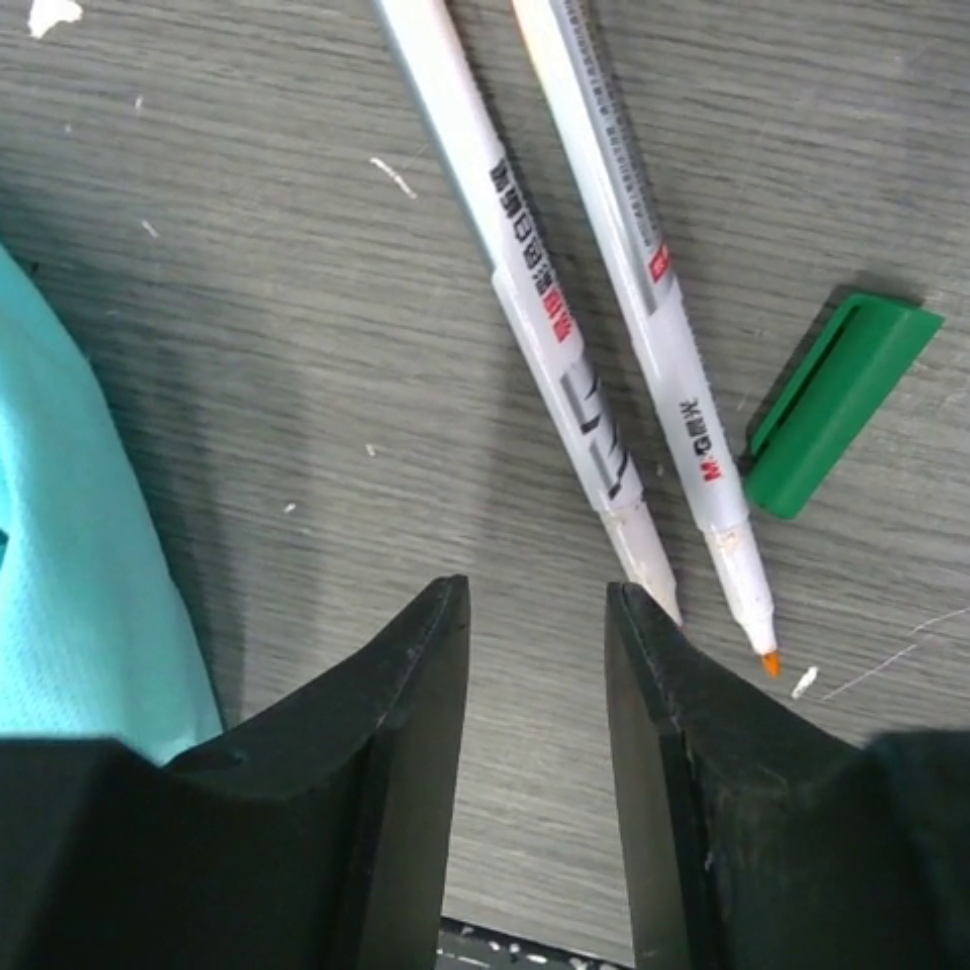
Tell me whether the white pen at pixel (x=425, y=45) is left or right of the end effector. Left
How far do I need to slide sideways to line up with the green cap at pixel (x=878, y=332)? 55mm right
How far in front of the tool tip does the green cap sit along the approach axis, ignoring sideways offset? 26mm
